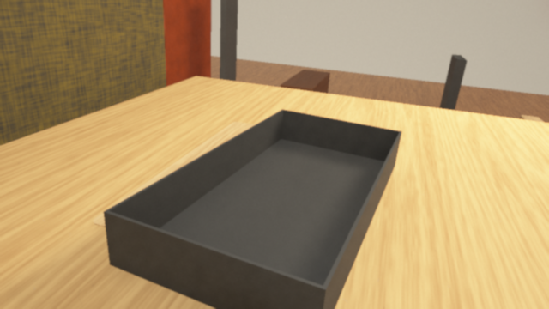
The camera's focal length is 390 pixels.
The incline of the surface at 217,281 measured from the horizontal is 90 deg.
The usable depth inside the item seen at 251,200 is 1.9 in.
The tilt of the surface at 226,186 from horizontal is 1 deg.
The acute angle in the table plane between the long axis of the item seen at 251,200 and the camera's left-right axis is 66 deg.
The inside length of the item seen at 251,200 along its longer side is 13.7 in.
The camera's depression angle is 22 deg.
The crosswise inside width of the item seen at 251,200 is 6.9 in.
